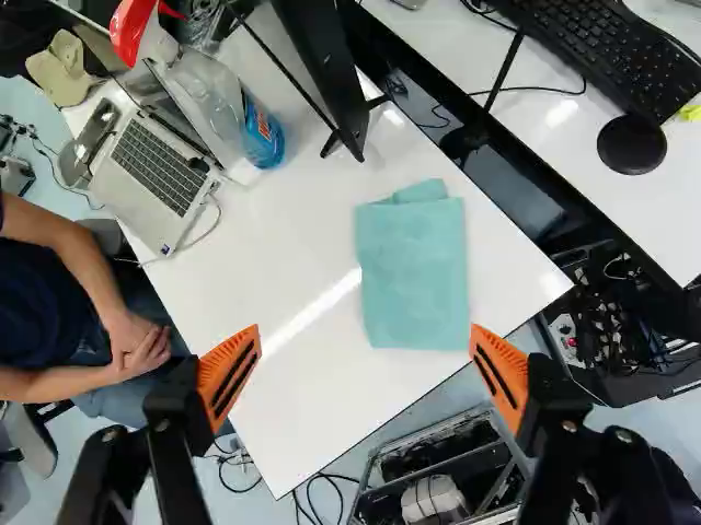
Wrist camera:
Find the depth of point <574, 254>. I'd estimate 96.5 cm.
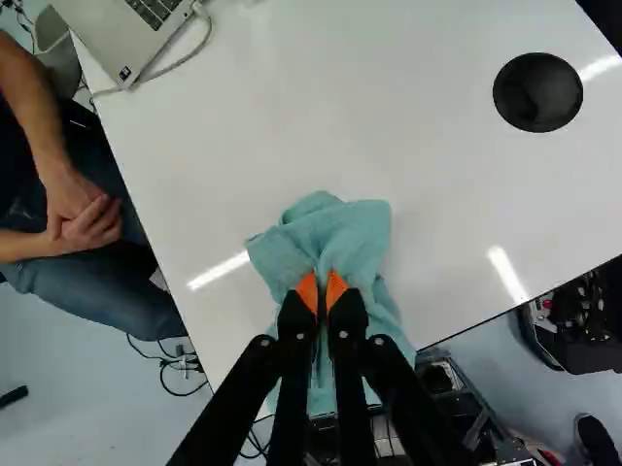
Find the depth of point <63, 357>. I'd estimate 136.2 cm.
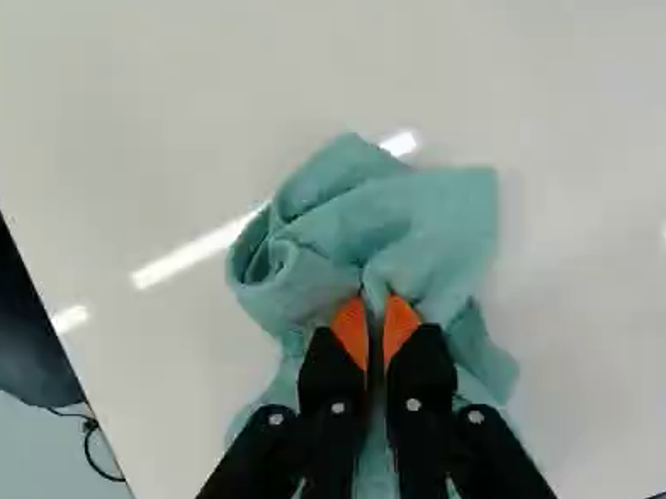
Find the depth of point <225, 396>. I'd estimate 24.6 cm.
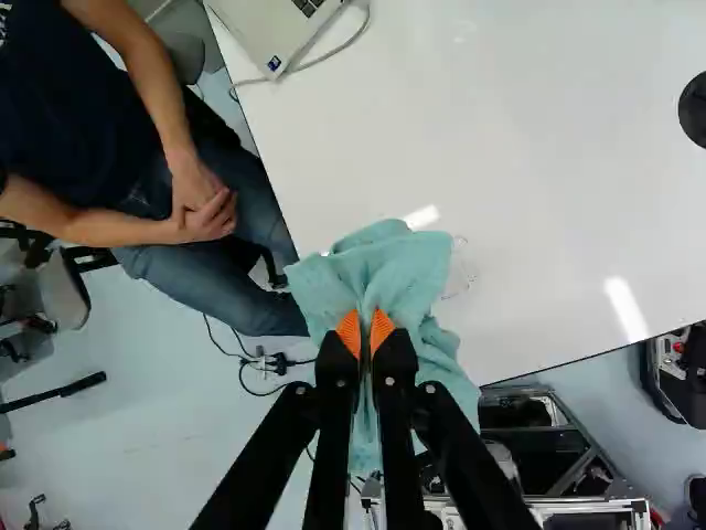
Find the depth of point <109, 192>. I'd estimate 58.4 cm.
